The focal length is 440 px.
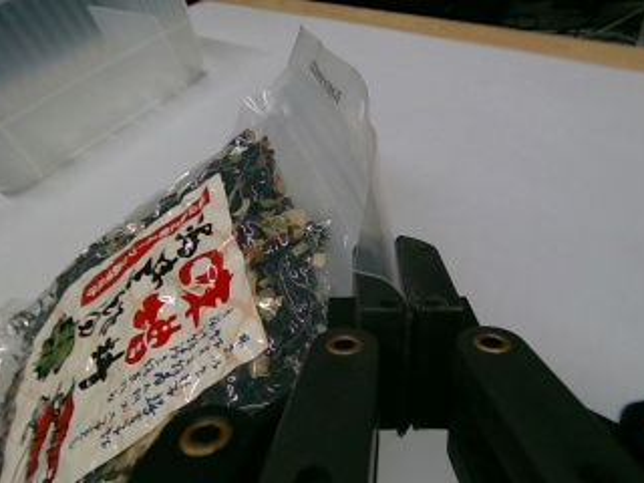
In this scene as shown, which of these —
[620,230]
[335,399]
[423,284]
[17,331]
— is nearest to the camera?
[335,399]

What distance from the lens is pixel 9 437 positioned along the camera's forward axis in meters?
0.19

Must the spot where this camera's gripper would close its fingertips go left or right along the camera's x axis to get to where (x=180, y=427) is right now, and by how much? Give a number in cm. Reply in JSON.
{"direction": "left", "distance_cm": 3.5}

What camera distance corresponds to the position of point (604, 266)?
0.643 feet

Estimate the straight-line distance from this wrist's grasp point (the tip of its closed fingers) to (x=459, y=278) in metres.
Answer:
0.11

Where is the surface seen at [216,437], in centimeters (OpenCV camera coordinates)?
(-1.3, 2.4, 5.5)

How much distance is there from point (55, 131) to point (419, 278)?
36.4 centimetres

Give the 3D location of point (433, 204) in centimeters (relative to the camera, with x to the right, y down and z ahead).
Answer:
(6.5, -2.2, 24.9)

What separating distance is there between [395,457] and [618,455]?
0.13 metres

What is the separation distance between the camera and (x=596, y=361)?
0.17 meters

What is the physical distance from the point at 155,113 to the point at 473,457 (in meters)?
0.40

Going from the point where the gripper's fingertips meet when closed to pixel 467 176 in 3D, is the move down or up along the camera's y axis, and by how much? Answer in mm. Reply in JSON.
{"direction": "up", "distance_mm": 46}

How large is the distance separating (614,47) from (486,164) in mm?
200

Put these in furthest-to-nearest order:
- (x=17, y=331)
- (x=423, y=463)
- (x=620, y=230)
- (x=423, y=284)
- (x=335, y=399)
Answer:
(x=17, y=331) > (x=620, y=230) > (x=423, y=463) > (x=423, y=284) > (x=335, y=399)

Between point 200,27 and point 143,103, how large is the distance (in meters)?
0.19

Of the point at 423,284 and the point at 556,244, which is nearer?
the point at 423,284

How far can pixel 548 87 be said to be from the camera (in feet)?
0.98

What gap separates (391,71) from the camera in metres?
0.36

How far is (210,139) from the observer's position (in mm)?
351

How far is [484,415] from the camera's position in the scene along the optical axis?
0.06 m

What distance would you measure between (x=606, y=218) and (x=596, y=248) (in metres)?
0.02

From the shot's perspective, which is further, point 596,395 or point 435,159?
point 435,159

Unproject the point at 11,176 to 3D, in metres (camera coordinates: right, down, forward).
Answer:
(-0.236, -0.050, 0.350)

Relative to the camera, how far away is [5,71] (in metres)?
0.43

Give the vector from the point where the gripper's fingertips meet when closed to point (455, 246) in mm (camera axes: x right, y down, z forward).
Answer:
(53, -4, 113)

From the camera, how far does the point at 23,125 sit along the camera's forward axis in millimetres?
338
